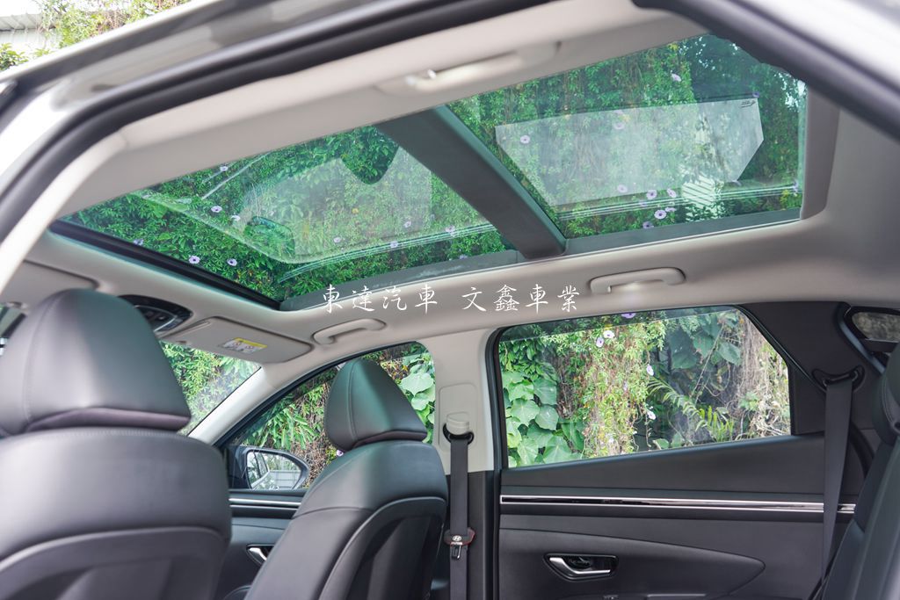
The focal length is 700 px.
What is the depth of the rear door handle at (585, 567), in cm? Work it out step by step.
Edge pixels: (546, 562), (617, 562)
Real size ≈ 17.0 cm
Size in the image = 617 - 546 = 71 px
Distance = focal length · real size / size in the image = 700 · 17.0 / 71 = 167.6 cm
